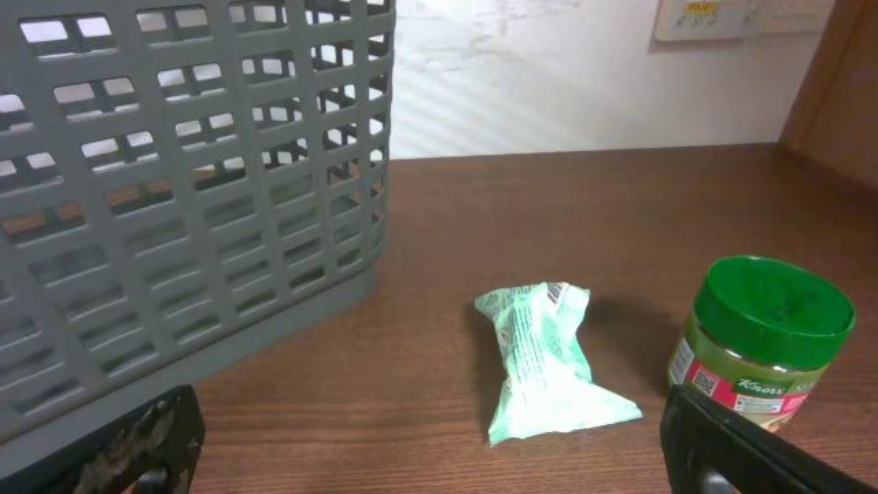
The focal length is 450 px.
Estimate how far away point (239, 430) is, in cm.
26.5
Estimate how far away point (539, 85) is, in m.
0.57
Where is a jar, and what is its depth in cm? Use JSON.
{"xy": [762, 342], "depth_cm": 21.7}
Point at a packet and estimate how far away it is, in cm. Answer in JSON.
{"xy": [550, 360], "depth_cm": 25.6}
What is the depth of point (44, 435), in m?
0.23
